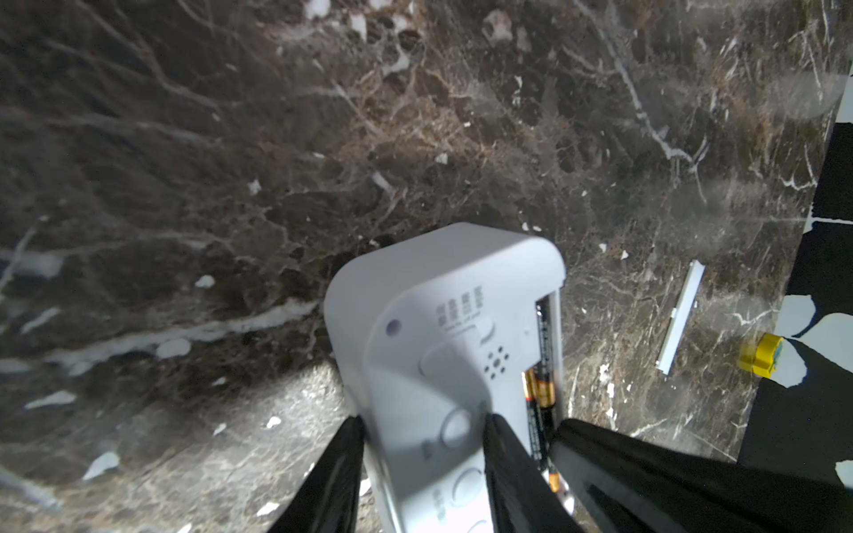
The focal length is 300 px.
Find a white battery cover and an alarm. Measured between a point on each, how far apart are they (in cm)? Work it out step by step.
White battery cover: at (681, 317), depth ≈ 26.6 cm
Alarm: at (438, 300), depth ≈ 7.8 cm
Difference across the image ≈ 23.3 cm
Depth difference = 26.6 - 7.8 = 18.8 cm
Distance = √(difference across the image² + depth difference²) = √(23.3² + 18.8²) = 29.9 cm
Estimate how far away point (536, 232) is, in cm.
16.0
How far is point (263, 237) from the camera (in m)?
0.098
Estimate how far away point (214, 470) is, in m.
0.102
